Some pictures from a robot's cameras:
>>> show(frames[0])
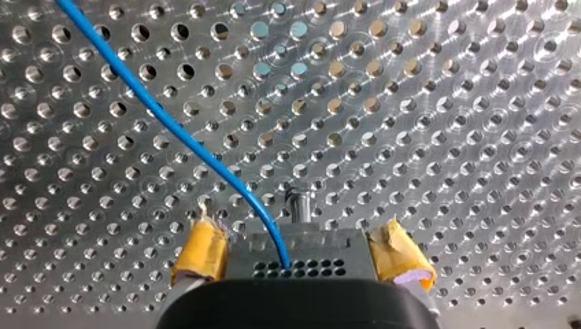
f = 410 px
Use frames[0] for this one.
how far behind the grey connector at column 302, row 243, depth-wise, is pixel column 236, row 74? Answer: 0.090m
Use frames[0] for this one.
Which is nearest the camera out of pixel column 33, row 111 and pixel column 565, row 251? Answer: pixel column 33, row 111
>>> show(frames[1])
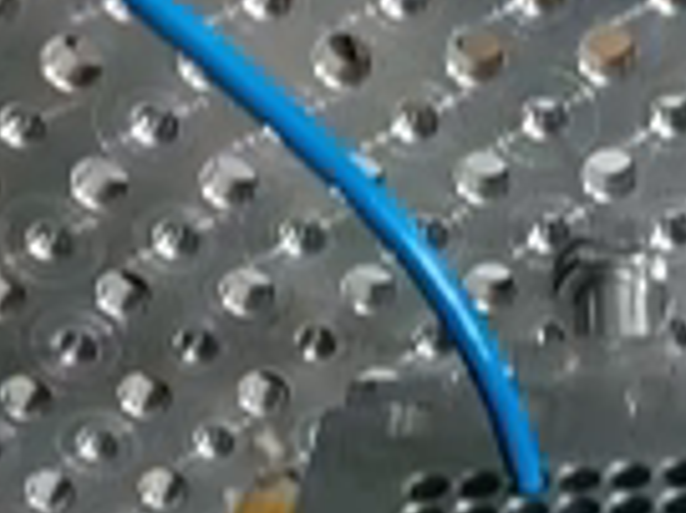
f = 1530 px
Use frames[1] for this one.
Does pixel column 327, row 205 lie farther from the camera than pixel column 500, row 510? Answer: yes
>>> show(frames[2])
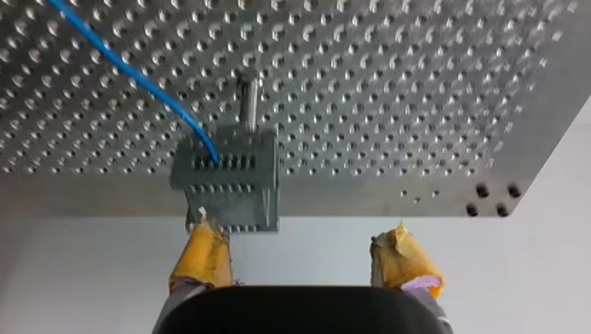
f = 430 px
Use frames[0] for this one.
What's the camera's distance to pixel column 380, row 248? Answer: 0.130m
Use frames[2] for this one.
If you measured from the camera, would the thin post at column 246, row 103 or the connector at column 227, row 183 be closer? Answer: the connector
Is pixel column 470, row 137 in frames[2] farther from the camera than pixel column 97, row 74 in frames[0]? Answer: yes
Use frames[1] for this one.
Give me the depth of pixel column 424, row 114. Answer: 0.241m
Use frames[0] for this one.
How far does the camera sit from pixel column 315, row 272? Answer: 0.122m
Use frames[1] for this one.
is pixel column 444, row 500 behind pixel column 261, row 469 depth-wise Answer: no
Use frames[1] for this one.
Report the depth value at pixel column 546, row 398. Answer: 0.133m
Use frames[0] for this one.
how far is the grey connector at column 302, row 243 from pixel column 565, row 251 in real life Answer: 0.236m
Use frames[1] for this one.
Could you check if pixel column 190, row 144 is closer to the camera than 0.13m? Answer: no
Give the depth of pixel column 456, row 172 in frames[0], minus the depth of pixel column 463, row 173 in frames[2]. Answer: -0.133m
